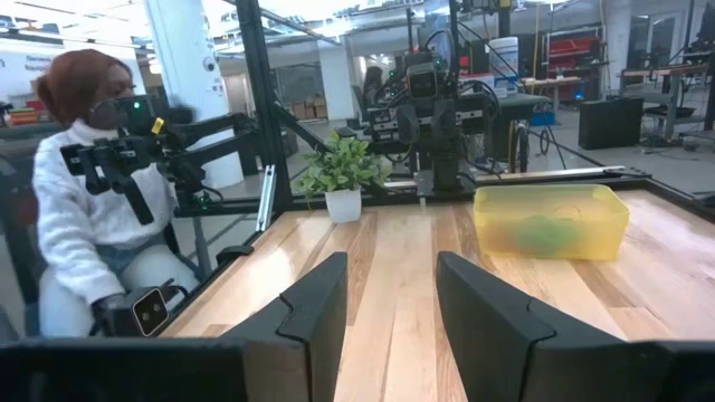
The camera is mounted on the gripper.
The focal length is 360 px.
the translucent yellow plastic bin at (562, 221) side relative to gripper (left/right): right
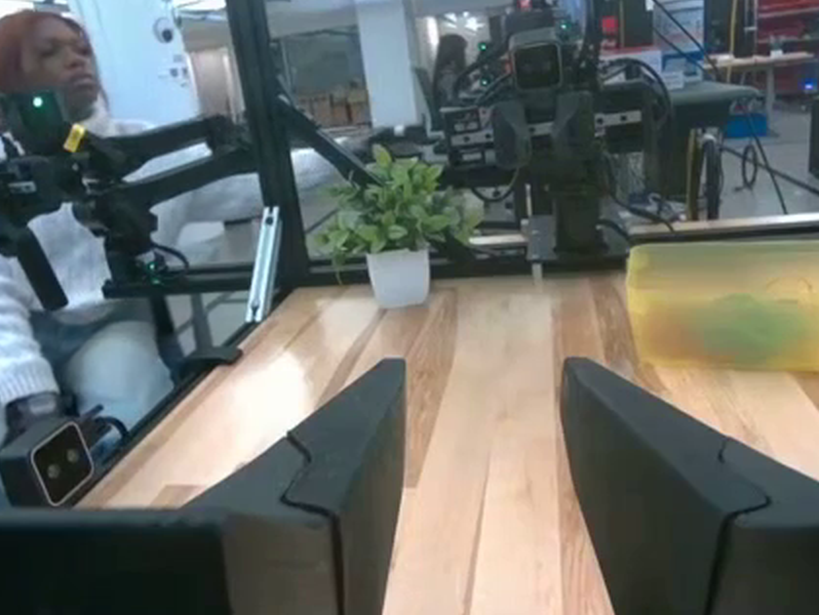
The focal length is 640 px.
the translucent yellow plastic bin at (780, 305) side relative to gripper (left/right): right
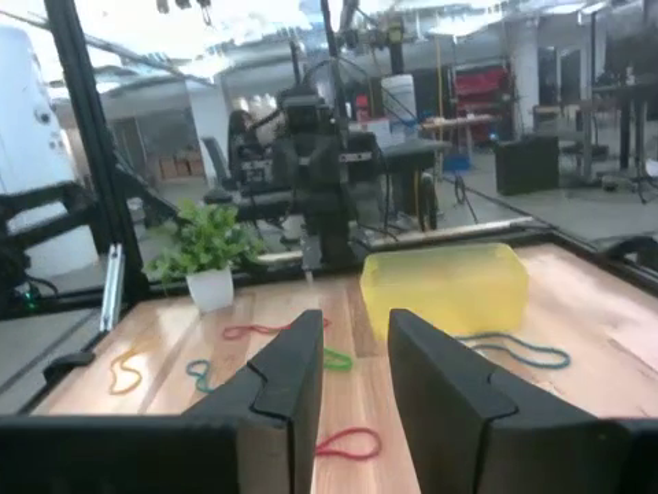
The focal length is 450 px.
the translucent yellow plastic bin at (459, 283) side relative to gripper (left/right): right
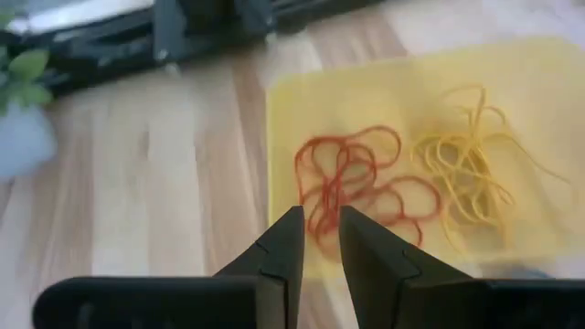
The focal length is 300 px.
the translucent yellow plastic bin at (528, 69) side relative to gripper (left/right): right
